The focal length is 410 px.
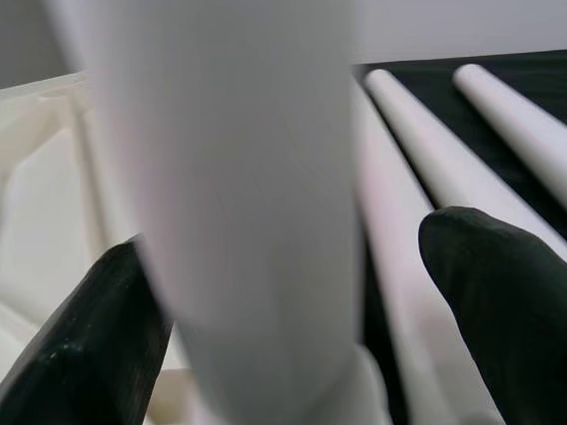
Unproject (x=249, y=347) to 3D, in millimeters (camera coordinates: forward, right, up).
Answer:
(72, -6, -24)

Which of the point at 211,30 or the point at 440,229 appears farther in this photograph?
the point at 440,229

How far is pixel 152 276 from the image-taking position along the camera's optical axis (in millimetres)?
70

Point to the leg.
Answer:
(243, 199)

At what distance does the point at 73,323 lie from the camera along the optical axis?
6.0 cm

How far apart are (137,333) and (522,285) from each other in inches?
2.53

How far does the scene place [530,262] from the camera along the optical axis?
68mm

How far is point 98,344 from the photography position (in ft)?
0.198

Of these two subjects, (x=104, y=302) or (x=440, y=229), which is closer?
(x=104, y=302)

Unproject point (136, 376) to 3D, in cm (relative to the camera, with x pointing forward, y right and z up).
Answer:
(6.9, -2.5, -2.8)

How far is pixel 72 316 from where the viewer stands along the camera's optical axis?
6.2cm

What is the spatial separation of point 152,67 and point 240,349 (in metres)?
0.050

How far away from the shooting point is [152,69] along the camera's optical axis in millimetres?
62

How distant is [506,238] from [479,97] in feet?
1.123

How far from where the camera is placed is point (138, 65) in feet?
0.203

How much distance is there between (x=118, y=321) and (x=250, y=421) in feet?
0.116

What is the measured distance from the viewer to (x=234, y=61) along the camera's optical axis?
0.214 feet
